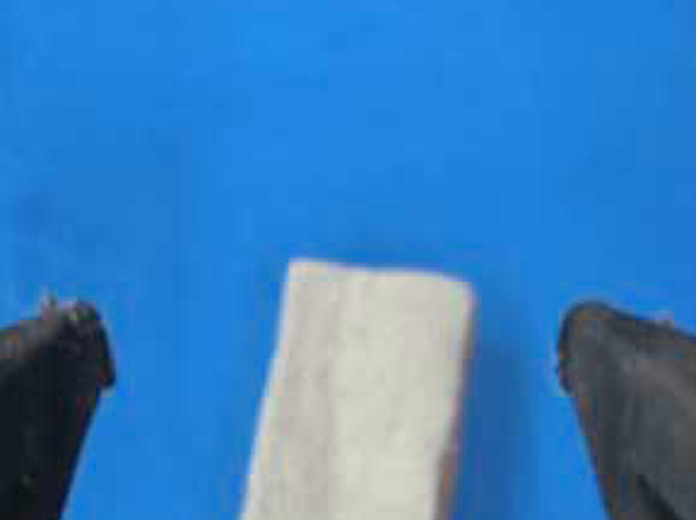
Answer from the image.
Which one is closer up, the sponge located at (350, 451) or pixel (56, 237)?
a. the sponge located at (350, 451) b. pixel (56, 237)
a
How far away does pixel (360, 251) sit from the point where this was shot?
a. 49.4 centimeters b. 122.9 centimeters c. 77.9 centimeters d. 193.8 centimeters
a
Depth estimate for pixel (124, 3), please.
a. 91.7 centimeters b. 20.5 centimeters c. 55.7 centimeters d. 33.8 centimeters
c
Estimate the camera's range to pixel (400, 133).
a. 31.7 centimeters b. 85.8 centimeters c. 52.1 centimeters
c
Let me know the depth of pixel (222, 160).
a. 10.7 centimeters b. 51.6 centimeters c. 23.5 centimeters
b
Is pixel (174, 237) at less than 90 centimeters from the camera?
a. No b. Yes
b
